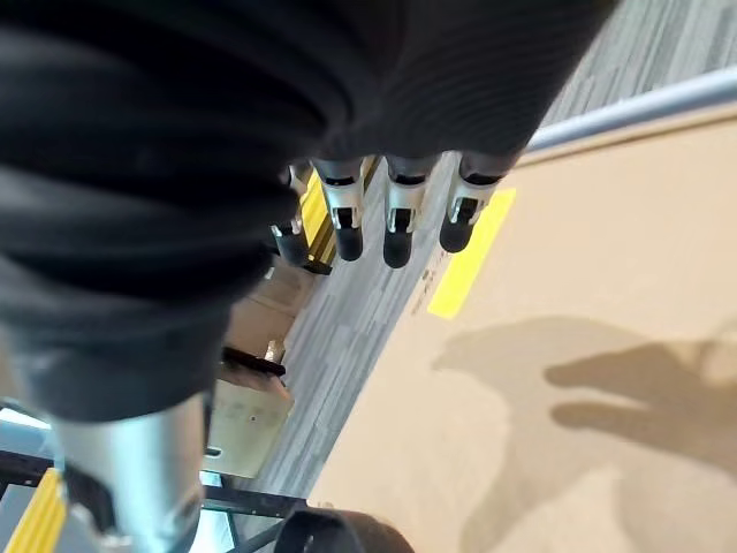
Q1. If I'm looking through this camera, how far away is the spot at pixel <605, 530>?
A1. The camera is 16.8 centimetres from the spot at pixel <605, 530>.

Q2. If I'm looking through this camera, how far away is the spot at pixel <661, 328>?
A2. The camera is 18.3 centimetres from the spot at pixel <661, 328>.

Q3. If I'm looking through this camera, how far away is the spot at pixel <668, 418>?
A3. The camera is 16.6 centimetres from the spot at pixel <668, 418>.

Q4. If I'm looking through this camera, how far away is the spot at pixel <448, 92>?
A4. The camera is 7.3 centimetres from the spot at pixel <448, 92>.

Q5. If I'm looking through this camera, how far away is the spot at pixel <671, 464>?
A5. The camera is 15.9 centimetres from the spot at pixel <671, 464>.

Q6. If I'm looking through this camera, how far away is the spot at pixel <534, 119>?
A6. The camera is 8.6 centimetres from the spot at pixel <534, 119>.

